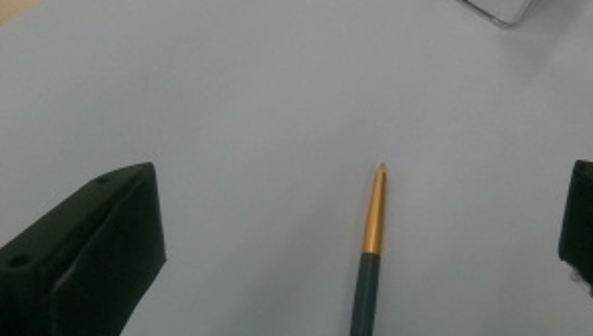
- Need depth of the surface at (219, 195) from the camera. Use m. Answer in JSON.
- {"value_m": 0.185}
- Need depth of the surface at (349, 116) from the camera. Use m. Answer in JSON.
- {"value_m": 0.200}
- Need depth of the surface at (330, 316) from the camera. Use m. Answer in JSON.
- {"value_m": 0.164}
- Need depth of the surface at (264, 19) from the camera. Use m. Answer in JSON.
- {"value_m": 0.224}
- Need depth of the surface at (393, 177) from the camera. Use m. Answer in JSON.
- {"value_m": 0.187}
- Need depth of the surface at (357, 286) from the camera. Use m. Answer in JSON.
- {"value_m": 0.163}
